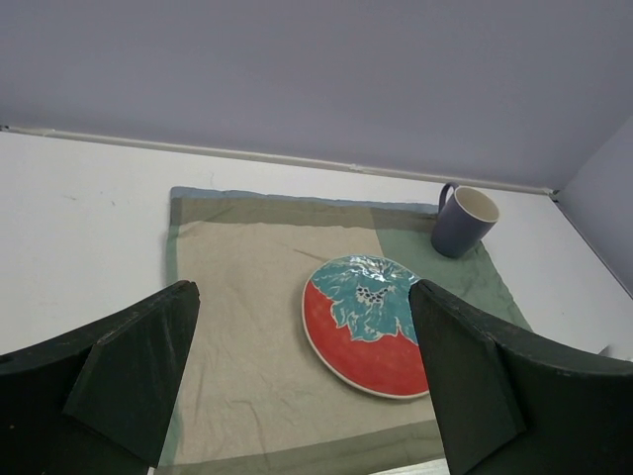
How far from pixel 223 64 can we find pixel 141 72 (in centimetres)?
12.2

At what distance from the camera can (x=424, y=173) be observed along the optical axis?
83.4 cm

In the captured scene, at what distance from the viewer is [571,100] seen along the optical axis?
2.462 ft

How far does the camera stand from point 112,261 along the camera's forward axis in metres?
0.477

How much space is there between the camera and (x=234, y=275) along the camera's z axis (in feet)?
1.662

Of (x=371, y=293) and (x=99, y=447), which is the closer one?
(x=99, y=447)

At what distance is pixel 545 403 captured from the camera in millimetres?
62

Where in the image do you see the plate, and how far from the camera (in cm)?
[366, 327], 50.8 cm

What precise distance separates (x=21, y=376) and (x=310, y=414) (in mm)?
388

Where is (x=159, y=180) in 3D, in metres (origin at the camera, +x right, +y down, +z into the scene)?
(-0.247, -0.097, 0.597)

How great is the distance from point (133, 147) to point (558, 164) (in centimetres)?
89.7

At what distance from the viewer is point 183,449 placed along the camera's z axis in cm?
35.7

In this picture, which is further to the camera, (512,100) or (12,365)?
(512,100)

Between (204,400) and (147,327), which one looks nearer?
(147,327)

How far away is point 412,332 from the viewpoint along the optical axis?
1.707 ft

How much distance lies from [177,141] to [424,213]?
463 mm

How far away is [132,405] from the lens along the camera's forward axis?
98 millimetres

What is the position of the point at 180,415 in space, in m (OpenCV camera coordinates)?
(-0.136, 0.169, 0.377)
